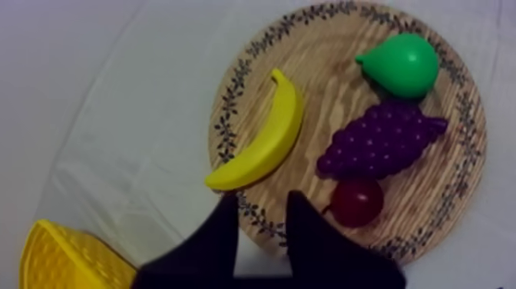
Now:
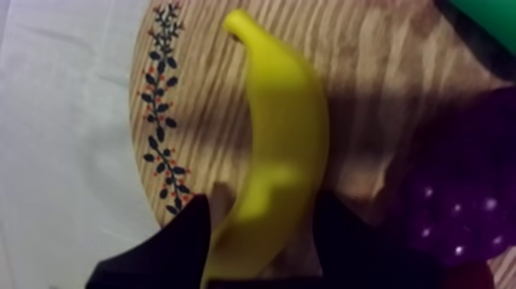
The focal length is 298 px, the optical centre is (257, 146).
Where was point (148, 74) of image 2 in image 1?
[229, 88]
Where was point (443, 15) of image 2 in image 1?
[365, 80]
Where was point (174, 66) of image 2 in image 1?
[243, 87]
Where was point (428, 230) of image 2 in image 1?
[340, 150]
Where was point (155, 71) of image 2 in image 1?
[233, 87]
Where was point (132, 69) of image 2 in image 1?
[221, 83]
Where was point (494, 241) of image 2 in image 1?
[370, 155]
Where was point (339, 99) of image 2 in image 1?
[313, 111]
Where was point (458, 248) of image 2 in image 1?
[353, 158]
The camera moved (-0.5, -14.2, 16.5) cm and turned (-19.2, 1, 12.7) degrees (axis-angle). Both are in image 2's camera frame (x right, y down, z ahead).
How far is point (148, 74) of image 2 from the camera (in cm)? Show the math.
Same point in image 1: (229, 88)
Lens distortion: too large to triangulate
Depth by eye ≈ 17.0 cm
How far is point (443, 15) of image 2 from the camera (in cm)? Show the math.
Same point in image 1: (365, 80)
Lens distortion: too large to triangulate
Depth by eye ≈ 12.2 cm
